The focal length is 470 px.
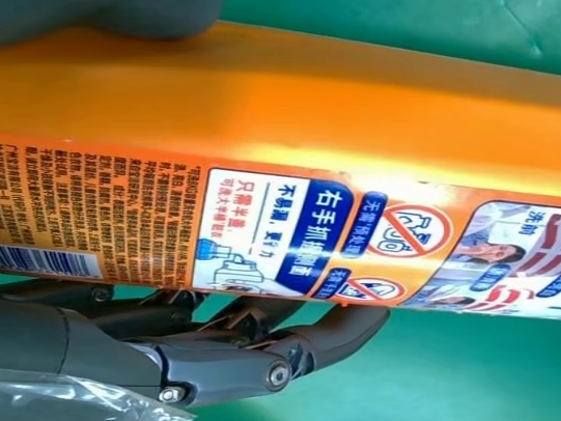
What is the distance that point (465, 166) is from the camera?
9.4cm

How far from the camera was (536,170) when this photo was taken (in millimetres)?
96

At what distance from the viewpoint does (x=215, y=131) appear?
0.09 m

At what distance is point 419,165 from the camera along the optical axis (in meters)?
0.09

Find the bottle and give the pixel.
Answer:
[296, 125]

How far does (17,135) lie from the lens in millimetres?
81

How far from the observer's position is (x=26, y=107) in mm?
81

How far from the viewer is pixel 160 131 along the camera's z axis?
0.08 metres
